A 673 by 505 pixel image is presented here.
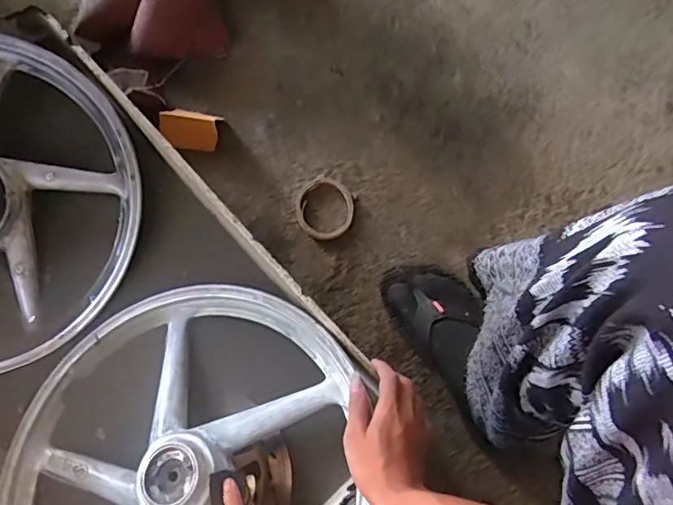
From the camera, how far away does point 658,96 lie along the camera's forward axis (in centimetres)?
80.6

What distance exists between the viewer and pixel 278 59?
81.0 cm

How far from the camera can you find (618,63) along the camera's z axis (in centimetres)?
81.6

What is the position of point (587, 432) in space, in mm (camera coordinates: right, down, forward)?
(155, 112, 339)

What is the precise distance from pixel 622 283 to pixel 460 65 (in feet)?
2.056

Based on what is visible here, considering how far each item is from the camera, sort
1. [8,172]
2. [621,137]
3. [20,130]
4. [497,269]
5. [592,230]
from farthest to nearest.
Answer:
1. [20,130]
2. [621,137]
3. [8,172]
4. [497,269]
5. [592,230]

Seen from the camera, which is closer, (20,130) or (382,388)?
(382,388)

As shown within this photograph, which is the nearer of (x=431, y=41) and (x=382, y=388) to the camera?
(x=382, y=388)

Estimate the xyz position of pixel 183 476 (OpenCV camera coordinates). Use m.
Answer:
(-0.163, 0.238, 0.554)

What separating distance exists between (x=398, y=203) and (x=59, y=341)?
49.5cm

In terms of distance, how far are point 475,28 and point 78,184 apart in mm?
641

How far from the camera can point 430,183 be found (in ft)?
2.533

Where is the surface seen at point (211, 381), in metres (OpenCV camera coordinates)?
(-0.158, 0.163, 0.660)

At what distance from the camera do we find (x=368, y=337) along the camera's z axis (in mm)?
720

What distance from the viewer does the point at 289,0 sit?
2.731 ft

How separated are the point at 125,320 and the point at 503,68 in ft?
2.177

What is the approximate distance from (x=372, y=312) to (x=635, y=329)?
455 millimetres

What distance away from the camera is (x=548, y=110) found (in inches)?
31.44

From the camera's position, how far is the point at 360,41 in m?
0.827

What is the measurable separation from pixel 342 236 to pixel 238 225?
0.564 ft

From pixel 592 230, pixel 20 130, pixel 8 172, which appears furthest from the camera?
pixel 20 130

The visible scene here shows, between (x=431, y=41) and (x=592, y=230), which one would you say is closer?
(x=592, y=230)

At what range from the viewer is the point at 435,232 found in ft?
2.461
